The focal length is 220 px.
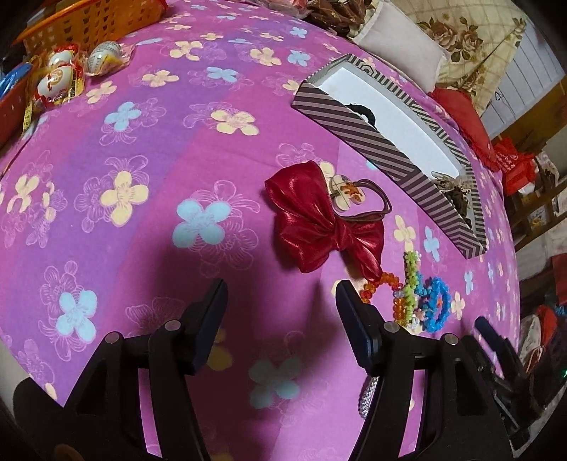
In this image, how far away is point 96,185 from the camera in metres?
0.117

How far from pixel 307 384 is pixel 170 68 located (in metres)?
0.337

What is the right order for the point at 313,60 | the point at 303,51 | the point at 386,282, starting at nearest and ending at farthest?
the point at 386,282 → the point at 313,60 → the point at 303,51

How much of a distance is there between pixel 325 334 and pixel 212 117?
0.200 metres

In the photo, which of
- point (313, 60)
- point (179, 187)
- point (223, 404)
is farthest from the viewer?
point (313, 60)

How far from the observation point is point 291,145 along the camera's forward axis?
188mm

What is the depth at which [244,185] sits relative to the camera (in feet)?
0.515

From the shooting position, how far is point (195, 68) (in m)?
0.190

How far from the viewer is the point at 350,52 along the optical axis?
1.281 feet

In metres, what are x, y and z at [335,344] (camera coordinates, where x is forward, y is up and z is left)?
(0.137, -0.079, -0.039)

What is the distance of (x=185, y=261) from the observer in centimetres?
12.5

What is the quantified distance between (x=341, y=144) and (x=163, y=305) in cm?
21.6

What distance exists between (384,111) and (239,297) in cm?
34.4

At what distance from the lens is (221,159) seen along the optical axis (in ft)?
0.520

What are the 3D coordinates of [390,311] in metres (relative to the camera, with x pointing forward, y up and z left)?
(0.162, -0.067, -0.094)

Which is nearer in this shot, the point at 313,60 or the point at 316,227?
the point at 316,227

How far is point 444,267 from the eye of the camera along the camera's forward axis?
21.1 cm

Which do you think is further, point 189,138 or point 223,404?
point 189,138

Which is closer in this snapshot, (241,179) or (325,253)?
(325,253)

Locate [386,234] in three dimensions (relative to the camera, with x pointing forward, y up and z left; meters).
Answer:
(0.189, -0.002, -0.100)

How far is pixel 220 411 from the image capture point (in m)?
0.097

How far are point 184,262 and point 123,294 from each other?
0.151ft
